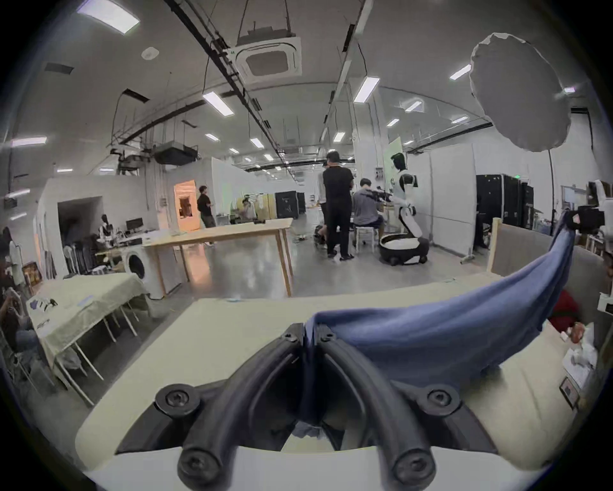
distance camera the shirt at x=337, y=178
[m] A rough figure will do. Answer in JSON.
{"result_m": 2.5}
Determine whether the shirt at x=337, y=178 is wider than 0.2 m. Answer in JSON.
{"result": true}
